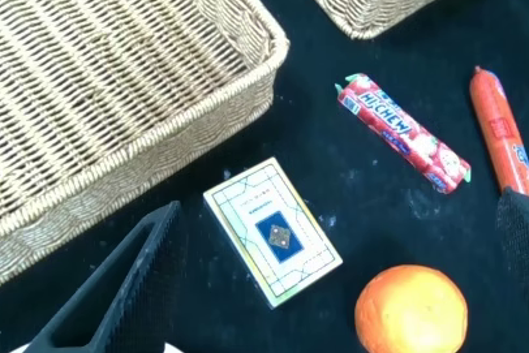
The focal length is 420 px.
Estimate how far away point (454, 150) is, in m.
0.373
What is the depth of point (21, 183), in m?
0.283
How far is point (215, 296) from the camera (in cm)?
29.6
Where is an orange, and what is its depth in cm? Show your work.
Position in the image: (412, 311)
Endpoints: (356, 318), (467, 318)
Size in the image = 467 - 356 = 111 px
Actual size ≈ 7.0 cm
Depth = focal length * actual size / size in the image = 420 * 7.0 / 111 = 26.5 cm
